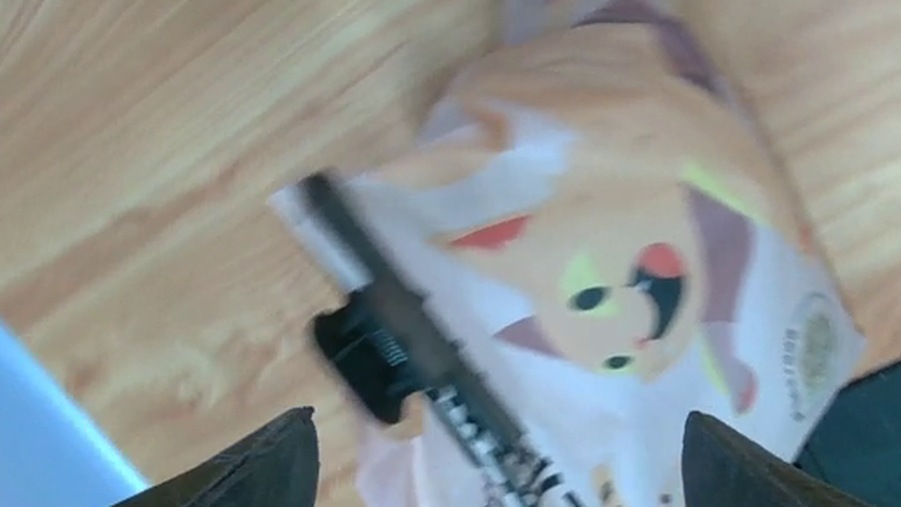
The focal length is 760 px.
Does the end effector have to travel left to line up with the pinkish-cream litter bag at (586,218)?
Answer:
no
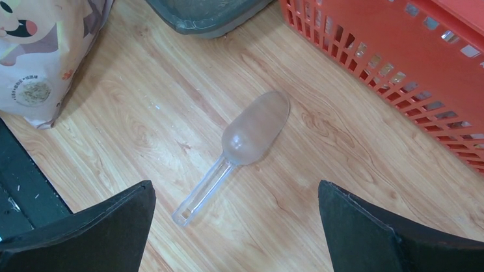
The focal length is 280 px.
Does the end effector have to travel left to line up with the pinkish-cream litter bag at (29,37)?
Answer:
yes
